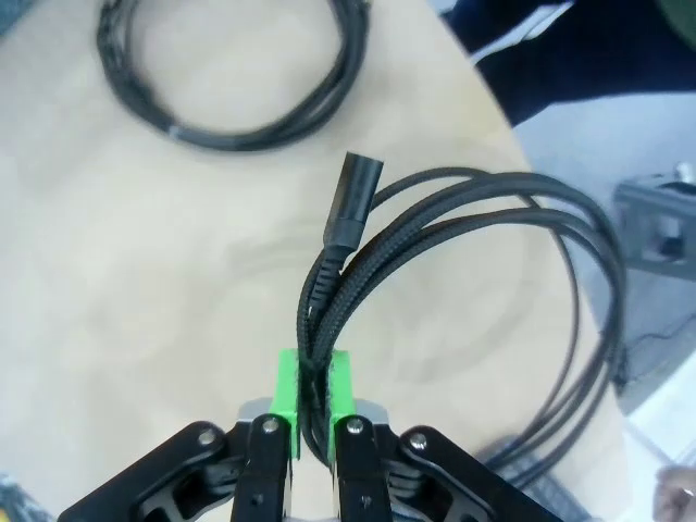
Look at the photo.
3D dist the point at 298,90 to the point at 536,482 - 40.5 centimeters
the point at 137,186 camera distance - 22.6 centimeters
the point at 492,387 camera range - 29.2 centimeters
